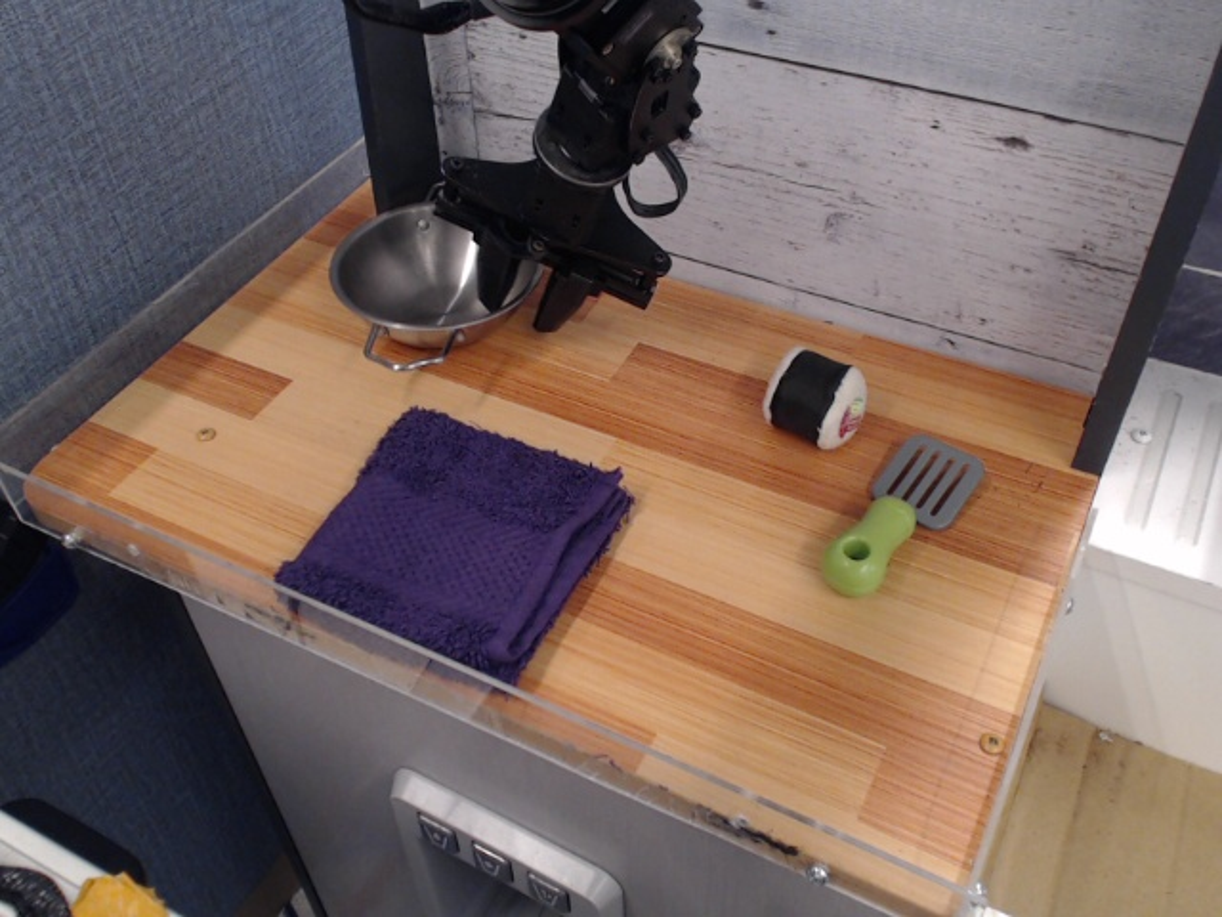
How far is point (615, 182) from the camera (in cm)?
44.0
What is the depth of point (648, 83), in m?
0.38
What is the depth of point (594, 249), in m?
0.48
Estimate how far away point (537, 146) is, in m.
0.44
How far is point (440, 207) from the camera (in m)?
0.49
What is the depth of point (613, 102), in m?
0.41
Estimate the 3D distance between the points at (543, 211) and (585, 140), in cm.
4.8
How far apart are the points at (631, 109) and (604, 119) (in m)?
0.01
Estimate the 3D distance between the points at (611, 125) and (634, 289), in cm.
10.0
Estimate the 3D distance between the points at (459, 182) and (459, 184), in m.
0.001
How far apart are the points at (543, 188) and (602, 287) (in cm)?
6.3
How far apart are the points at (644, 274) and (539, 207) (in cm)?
5.6
